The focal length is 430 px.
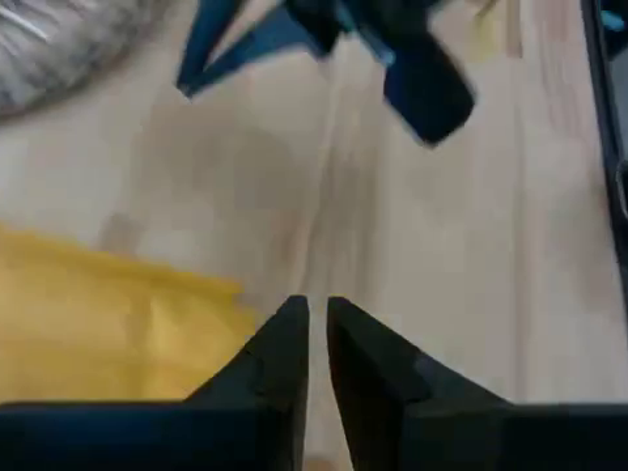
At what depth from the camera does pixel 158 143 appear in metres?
0.203

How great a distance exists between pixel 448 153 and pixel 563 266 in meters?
0.095

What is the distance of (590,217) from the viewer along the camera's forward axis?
0.932ft

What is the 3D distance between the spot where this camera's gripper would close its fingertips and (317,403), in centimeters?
9.8

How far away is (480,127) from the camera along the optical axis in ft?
0.933

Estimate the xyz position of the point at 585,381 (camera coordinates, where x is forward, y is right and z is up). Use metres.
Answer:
(0.239, 0.146, -0.079)

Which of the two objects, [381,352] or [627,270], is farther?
[627,270]

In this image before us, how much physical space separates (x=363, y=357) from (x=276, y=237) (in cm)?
14.0

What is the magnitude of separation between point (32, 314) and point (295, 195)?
0.428ft

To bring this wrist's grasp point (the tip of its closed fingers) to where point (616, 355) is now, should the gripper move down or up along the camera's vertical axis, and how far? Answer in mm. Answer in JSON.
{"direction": "down", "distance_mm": 48}

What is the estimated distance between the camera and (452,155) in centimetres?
26.8

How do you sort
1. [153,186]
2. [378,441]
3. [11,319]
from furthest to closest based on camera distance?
[153,186], [11,319], [378,441]

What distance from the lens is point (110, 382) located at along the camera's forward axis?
16.0 cm

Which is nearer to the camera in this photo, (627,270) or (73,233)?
(73,233)

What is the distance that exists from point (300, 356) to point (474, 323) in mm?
182

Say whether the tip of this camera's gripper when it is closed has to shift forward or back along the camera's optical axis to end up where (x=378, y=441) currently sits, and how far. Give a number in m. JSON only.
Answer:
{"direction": "back", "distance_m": 0.042}

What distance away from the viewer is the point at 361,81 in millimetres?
266

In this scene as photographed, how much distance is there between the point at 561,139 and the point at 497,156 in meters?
0.060

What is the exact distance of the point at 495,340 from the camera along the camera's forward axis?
0.756 ft

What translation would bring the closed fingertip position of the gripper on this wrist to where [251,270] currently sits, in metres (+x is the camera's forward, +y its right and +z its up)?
(0.091, -0.031, 0.004)

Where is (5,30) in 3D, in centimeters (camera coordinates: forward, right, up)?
(20.1, -15.6, 10.4)

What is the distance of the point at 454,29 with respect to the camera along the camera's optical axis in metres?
0.312

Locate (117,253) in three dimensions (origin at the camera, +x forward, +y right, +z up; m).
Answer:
(0.179, -0.086, -0.008)

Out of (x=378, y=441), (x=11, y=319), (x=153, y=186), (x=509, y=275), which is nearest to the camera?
(x=378, y=441)

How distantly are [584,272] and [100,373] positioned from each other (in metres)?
0.270

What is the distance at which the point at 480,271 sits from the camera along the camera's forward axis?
0.798 ft
